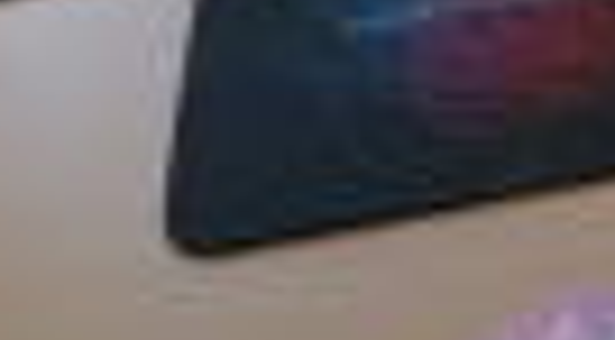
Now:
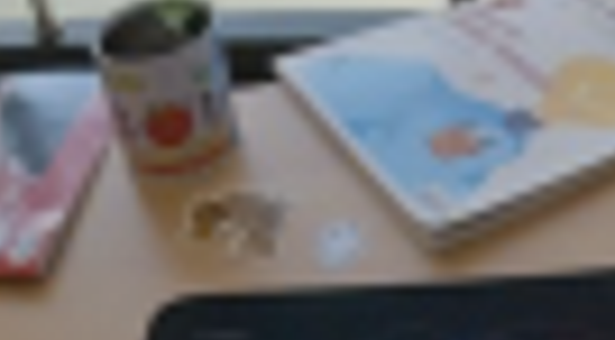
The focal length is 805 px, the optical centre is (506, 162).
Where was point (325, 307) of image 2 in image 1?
out of view
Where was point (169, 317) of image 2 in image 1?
out of view
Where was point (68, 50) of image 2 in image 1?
out of view
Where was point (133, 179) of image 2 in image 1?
out of view
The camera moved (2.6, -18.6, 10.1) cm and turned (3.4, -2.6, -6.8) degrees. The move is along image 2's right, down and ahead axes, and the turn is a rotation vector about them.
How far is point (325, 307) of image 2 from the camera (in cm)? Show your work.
Match in image 1: out of view, so can't triangulate
Depth by eye: about 36.2 cm
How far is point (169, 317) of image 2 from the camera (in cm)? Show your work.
Match in image 1: out of view, so can't triangulate
Depth by eye: about 35.3 cm
